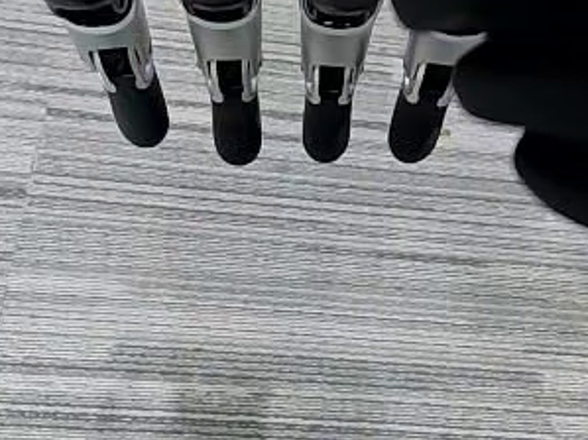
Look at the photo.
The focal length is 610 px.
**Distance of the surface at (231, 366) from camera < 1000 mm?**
yes

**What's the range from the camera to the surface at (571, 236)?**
In this image, the depth of the surface at (571, 236) is roughly 708 mm.

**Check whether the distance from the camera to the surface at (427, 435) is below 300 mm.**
no

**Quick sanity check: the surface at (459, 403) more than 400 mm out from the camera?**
yes

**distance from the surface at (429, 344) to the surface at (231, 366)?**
The segment joining the surface at (429, 344) and the surface at (231, 366) has a length of 202 mm.

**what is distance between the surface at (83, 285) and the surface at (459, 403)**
The distance from the surface at (83, 285) to the surface at (459, 403) is 382 mm.

